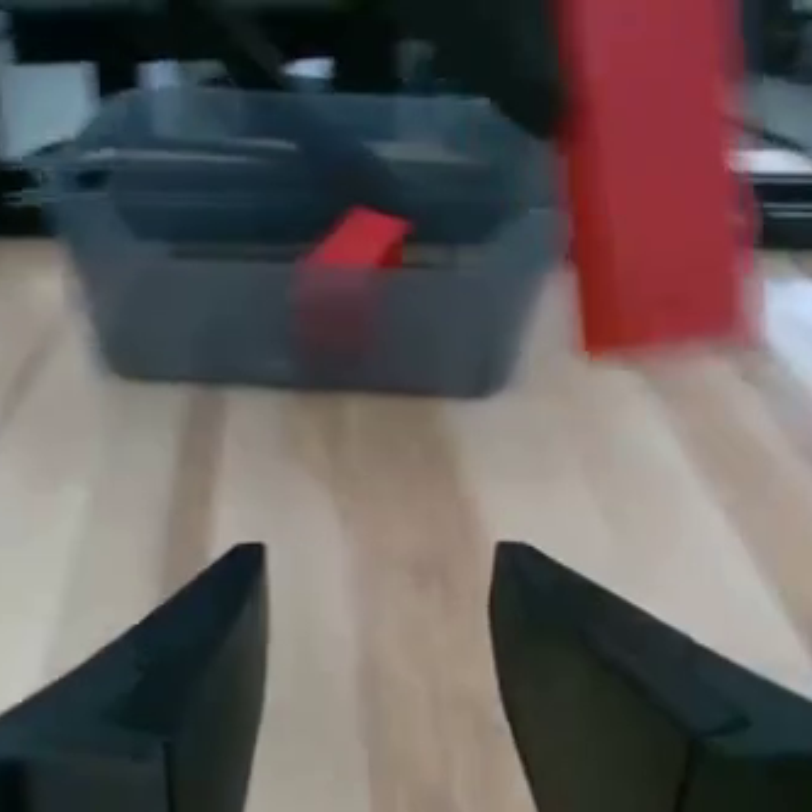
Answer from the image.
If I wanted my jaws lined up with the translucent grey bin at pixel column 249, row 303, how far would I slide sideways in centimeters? 3 cm left.
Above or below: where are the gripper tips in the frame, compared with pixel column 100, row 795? Above.
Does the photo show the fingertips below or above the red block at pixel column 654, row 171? Below.
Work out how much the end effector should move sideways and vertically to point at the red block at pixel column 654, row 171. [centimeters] 4 cm right / 5 cm up.
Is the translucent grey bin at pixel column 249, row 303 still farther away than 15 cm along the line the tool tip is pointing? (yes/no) Yes.
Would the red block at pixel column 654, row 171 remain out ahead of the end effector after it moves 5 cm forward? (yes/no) No.
